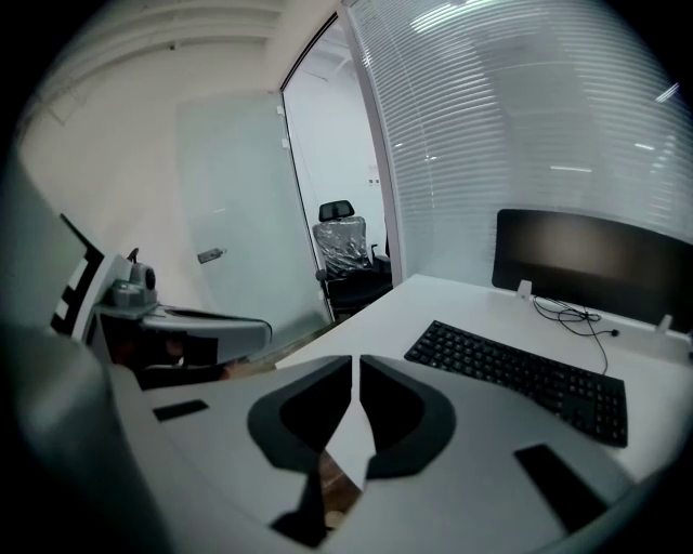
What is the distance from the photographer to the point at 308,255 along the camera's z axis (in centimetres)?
145.3

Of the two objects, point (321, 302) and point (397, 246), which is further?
point (321, 302)

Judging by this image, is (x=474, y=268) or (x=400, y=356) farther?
(x=474, y=268)

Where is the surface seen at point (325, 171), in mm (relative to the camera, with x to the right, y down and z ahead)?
(-288, -1229, 1725)

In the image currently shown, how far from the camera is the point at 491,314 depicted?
34.1 centimetres

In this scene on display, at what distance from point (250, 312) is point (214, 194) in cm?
97.4

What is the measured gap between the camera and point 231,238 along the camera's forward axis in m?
1.06

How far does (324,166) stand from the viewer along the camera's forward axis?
1.71 meters

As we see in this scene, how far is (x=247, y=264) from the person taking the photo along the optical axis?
1168mm

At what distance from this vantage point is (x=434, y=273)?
0.61 meters

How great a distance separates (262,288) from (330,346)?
112.5 cm

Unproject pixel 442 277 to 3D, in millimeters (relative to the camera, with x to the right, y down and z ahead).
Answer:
(362, 7, 591)

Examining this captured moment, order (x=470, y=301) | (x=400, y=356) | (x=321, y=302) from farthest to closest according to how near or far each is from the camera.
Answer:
(x=321, y=302)
(x=470, y=301)
(x=400, y=356)

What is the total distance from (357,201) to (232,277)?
1.73m

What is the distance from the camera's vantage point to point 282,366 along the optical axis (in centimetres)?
33.4

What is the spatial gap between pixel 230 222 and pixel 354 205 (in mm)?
1499

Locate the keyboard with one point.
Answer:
(520,373)

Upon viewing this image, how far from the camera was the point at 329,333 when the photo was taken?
0.42 metres
